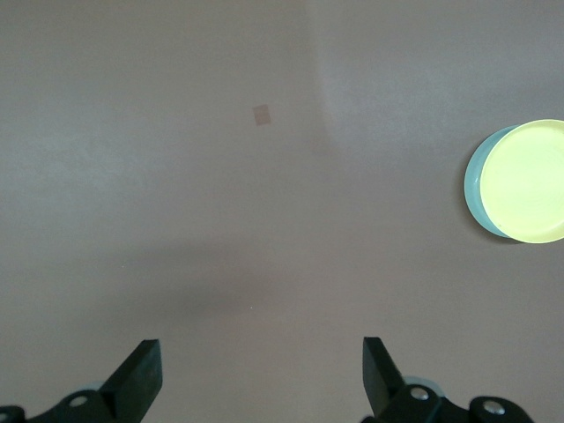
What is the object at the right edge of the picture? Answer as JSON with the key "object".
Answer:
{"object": "round dish-like item with a pale yellow top and light blue side"}
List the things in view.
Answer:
A round yellow and light blue dish-like item, a small pinkish square mark, a plain greyish surface and your two black gripper fingers.
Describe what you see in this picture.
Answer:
A round, pale yellow and light blue dish-like item sits at the right edge of a mostly bare, greyish surface, with your two black gripper fingers showing at the bottom.
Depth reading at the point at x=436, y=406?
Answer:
That's 98 millimetres.
